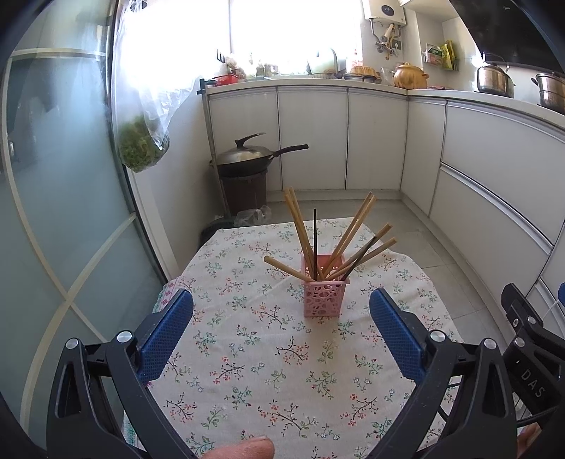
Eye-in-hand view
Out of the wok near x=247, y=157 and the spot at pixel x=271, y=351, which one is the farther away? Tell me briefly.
It's the wok near x=247, y=157.
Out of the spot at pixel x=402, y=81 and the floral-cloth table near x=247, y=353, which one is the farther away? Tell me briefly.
It's the spot at pixel x=402, y=81.
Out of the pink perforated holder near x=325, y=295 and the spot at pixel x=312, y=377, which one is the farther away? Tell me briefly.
It's the pink perforated holder near x=325, y=295.
